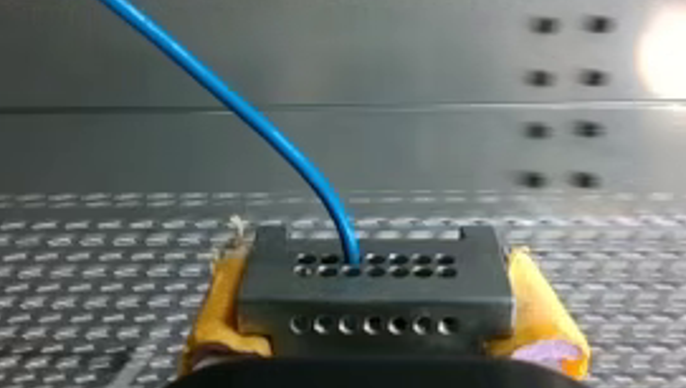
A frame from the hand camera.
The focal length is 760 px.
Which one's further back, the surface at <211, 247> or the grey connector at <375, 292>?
The surface at <211, 247> is further away.

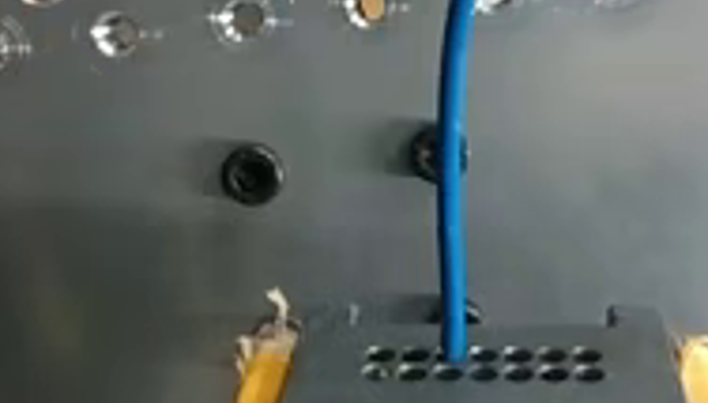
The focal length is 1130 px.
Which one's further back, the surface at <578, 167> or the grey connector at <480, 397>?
The surface at <578, 167> is further away.

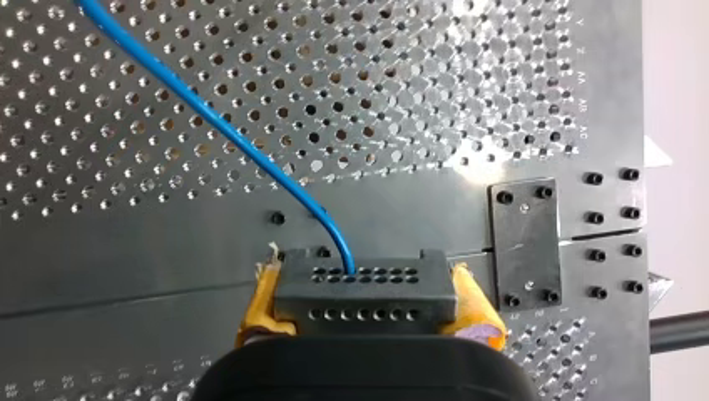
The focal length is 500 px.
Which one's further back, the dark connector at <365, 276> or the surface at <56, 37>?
The surface at <56, 37> is further away.

